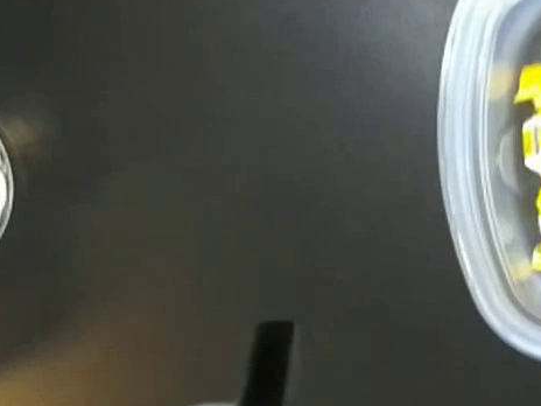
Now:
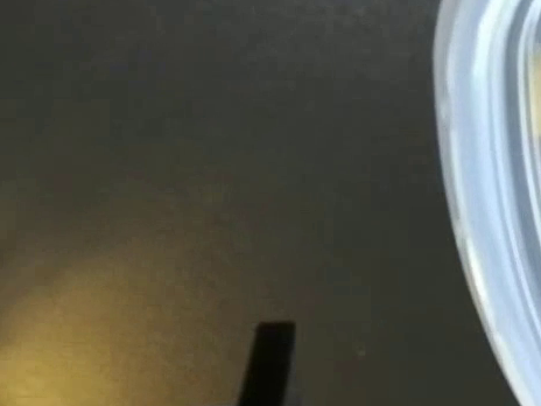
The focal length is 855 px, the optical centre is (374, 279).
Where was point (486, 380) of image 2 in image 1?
[421, 254]
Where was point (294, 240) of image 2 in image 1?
[328, 144]
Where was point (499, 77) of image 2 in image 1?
[473, 57]
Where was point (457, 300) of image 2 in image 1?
[417, 197]
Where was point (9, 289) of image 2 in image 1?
[125, 148]
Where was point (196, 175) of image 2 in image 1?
[280, 92]
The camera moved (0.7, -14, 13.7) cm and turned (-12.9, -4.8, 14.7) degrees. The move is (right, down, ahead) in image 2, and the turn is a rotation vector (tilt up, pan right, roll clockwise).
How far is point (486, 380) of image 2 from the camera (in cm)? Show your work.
Match in image 1: (421, 254)
Lens distortion: small
Without the rotation = (421, 254) rotated by (12.9, 4.8, -14.7) degrees = (462, 37)
Shift in y = 37 - 380 = -343 px
Pixels from centre = 37 - 279 = -242 px
Depth = (focal length * move down - pixels from centre * move ahead) / shift = (855 * (-14) - (-242) * 13.7) / (-343) = (-11970 - (-3315.4)) / (-343) = -8654.6 / (-343) = 25.2 cm
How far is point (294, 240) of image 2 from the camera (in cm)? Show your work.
Match in image 1: (328, 144)
Lens distortion: small
Without the rotation = (328, 144) rotated by (12.9, 4.8, -14.7) degrees = (338, -53)
Shift in y = -53 - 240 = -293 px
Pixels from centre = -53 - 279 = -332 px
Depth = (focal length * move down - pixels from centre * move ahead) / shift = (855 * (-14) - (-332) * 13.7) / (-293) = (-11970 - (-4548.4)) / (-293) = -7421.6 / (-293) = 25.3 cm
